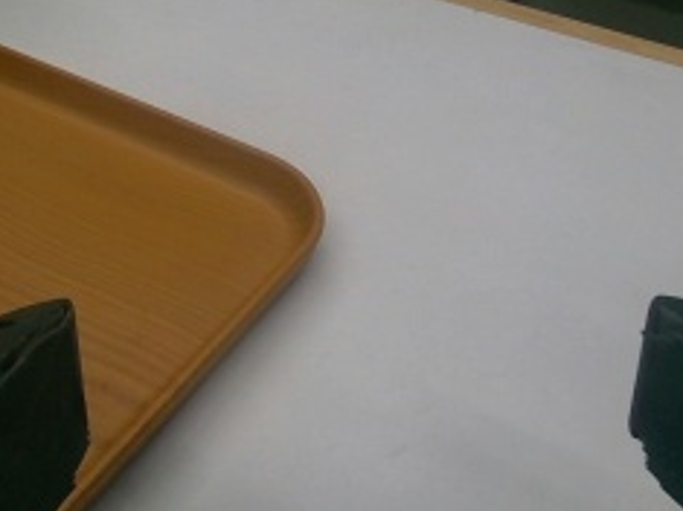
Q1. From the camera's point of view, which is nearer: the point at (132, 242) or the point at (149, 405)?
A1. Depth-wise, of the point at (132, 242) and the point at (149, 405), the nearer is the point at (149, 405).

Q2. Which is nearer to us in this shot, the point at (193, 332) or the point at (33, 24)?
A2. Depth-wise, of the point at (193, 332) and the point at (33, 24), the nearer is the point at (193, 332).

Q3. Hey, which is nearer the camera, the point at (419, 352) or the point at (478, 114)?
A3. Out of the point at (419, 352) and the point at (478, 114), closest to the camera is the point at (419, 352).

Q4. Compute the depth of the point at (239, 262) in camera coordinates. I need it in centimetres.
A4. The point at (239, 262) sits 19.0 cm from the camera.

